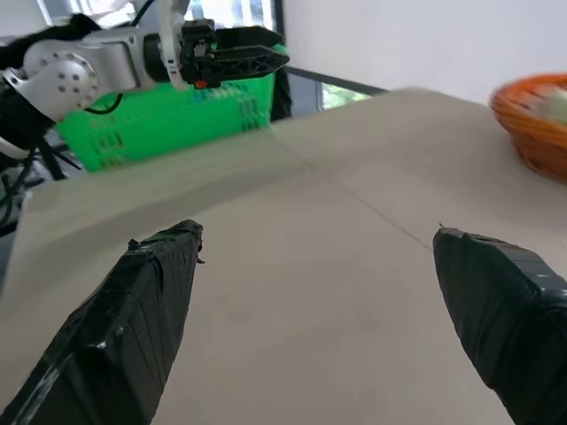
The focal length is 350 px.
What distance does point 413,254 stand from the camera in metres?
0.330

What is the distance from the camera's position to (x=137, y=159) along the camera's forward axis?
0.598 meters

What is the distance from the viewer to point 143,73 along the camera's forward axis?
1.145ft

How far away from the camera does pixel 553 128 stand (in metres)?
0.356

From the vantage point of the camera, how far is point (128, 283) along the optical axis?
0.211ft

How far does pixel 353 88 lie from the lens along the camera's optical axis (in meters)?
1.040

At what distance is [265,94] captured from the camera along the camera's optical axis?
637 millimetres

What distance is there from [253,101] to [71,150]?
31.3 cm

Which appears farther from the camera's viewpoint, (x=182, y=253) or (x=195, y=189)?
(x=195, y=189)

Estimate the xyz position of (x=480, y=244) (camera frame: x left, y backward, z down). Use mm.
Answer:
(-46, -80, 7)

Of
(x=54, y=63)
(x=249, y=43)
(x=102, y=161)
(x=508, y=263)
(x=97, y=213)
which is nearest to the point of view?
(x=508, y=263)

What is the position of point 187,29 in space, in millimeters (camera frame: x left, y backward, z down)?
(87, -330, -175)

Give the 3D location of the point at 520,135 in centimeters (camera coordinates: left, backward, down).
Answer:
(-28.4, -40.8, -9.3)

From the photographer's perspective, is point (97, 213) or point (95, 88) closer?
point (95, 88)

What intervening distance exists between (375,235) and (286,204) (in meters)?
0.116

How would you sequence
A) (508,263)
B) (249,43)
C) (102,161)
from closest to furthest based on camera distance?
(508,263) < (249,43) < (102,161)

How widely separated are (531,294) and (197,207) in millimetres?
405

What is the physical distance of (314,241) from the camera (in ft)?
1.190

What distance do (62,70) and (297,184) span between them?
0.281 meters

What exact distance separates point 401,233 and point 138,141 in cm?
44.8

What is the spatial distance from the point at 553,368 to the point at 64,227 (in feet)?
1.617

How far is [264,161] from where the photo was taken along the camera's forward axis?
537 millimetres
